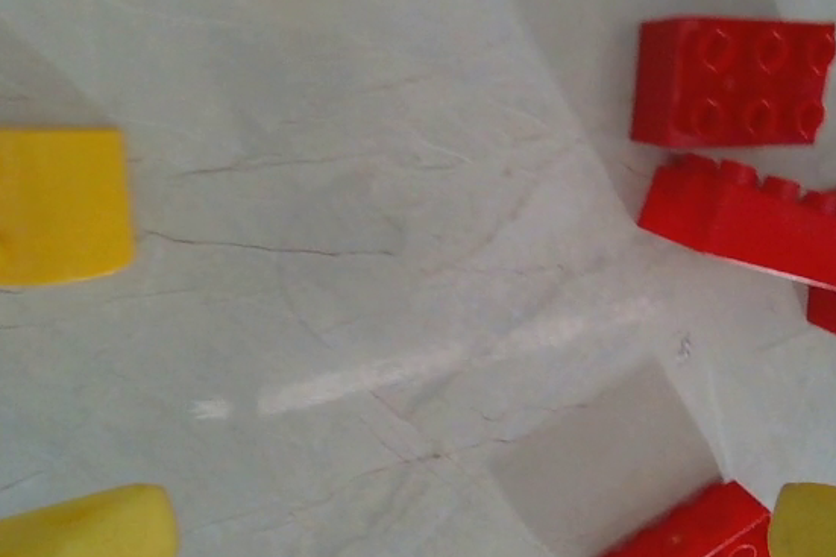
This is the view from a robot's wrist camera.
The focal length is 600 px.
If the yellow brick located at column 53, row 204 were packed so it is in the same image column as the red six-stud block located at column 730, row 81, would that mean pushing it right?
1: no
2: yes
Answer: 2
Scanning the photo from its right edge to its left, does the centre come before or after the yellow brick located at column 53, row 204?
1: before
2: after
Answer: 1
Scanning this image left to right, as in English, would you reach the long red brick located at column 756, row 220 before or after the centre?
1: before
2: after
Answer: 2
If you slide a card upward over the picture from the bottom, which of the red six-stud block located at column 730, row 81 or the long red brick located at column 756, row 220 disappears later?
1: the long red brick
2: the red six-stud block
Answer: 2
